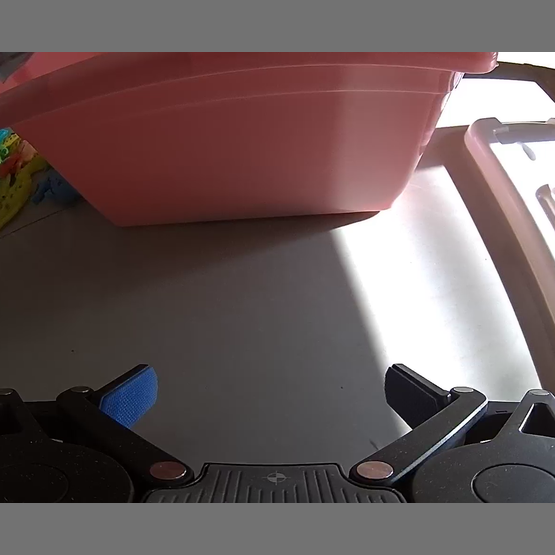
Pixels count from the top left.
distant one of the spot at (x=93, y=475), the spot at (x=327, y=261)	spot at (x=327, y=261)
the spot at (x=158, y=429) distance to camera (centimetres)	20.6
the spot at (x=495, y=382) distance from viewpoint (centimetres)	20.1
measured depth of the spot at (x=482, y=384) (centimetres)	20.2
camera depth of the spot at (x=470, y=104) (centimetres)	31.4
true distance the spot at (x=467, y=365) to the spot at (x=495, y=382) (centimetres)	2.6
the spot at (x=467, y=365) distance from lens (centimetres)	20.8
